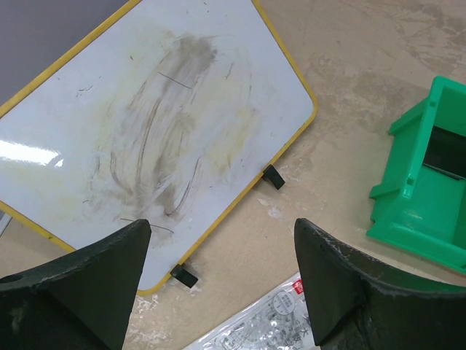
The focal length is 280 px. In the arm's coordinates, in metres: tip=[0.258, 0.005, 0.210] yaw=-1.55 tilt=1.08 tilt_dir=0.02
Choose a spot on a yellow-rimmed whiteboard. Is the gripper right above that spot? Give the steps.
Yellow-rimmed whiteboard: at (146, 125)
Where the gripper would land: (229, 239)
Offset right in the picture ≈ -0.075 m
Offset up in the picture ≈ 0.100 m
Picture right, in the arm's axes = (cos(yaw), sin(yaw)) = (cos(-1.55), sin(-1.55)) = (0.021, -1.000)
Picture up, in the arm's axes = (-sin(yaw), cos(yaw)) = (1.000, 0.021)
Move = offset right × picture right + offset up × picture up = -0.075 × (0.021, -1.000) + 0.100 × (1.000, 0.021) = (0.098, 0.077) m
New position = tip + move = (0.258, 0.005) + (0.098, 0.077) = (0.356, 0.082) m
Distance to move = √(0.098² + 0.077²) = 0.125 m
Lined up (within 0.02 m)? 0.125 ≥ 0.02, so no
